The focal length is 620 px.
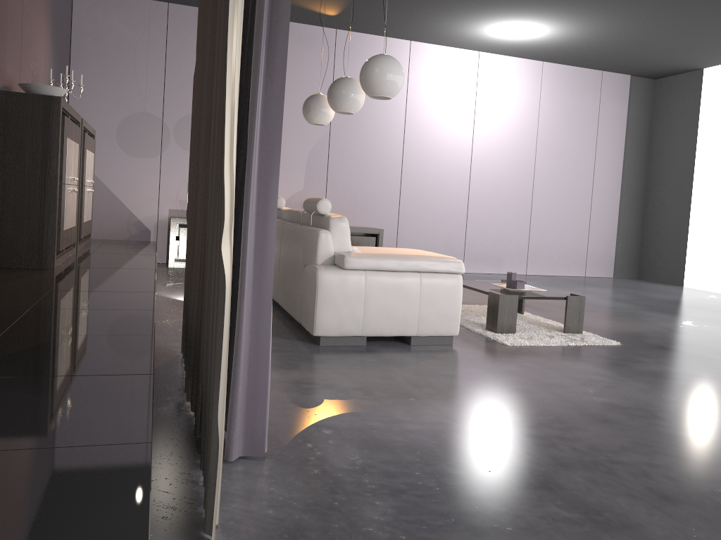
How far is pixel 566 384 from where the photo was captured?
3103 millimetres

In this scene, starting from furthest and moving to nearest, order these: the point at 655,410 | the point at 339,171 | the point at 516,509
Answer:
the point at 339,171 > the point at 655,410 > the point at 516,509

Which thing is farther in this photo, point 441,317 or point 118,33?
point 118,33

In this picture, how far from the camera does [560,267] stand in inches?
355

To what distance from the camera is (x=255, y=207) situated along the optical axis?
1.89 meters

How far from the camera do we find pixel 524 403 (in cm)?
275

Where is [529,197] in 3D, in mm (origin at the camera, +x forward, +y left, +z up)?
(8775, -2373, 592)

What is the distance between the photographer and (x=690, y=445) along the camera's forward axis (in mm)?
2356

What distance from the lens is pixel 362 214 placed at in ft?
26.4

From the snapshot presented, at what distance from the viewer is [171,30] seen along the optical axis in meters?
7.17

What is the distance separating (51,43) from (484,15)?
14.4ft

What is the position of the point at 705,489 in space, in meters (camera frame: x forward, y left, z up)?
(1.96, -1.09, -0.79)

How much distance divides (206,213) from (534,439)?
56.7 inches

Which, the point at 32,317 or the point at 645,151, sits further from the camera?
the point at 645,151

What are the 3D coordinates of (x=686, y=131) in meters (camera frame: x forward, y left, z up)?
(8.74, -4.56, 1.51)

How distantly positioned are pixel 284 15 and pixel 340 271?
194 cm

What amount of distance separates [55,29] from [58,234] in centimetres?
292

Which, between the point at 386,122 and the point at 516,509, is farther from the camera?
the point at 386,122

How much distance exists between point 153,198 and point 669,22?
19.8ft

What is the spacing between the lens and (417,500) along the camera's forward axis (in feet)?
5.79

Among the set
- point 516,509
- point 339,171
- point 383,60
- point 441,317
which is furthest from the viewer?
point 339,171

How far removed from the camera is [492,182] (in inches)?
338

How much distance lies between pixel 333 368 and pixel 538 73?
6.80m
